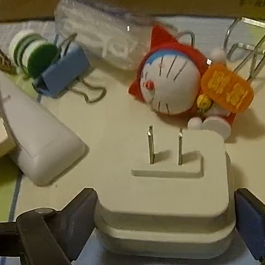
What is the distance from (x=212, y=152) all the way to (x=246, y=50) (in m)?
0.158

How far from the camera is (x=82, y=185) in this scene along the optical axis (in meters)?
0.190

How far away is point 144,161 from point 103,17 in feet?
0.419

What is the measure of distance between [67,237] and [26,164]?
0.095m

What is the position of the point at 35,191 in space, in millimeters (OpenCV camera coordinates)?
(-56, 34, 190)

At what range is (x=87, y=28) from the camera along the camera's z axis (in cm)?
23.5

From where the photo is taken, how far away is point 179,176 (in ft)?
0.437

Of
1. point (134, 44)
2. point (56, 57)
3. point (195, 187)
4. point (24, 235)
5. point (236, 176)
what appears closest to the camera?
point (24, 235)

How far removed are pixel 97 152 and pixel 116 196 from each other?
3.08 inches

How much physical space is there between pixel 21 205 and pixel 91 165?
0.157 feet

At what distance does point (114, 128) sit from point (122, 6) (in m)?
0.140

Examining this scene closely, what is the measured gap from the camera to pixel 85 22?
0.235m

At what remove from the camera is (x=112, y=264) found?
157mm

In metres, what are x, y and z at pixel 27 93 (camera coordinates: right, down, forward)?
(-0.075, -0.027, 0.233)

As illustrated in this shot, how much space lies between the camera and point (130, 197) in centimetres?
12.9

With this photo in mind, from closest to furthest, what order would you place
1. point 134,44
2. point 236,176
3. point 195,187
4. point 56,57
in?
1. point 195,187
2. point 236,176
3. point 134,44
4. point 56,57

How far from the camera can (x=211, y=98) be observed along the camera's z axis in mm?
189

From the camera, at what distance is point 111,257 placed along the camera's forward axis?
6.31 inches

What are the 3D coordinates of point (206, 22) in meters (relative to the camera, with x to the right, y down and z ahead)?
(0.067, -0.101, 0.296)

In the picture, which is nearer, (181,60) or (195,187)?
(195,187)

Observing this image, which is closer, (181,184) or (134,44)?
(181,184)

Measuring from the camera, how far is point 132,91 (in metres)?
0.228

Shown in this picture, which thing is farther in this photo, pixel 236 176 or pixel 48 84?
pixel 48 84
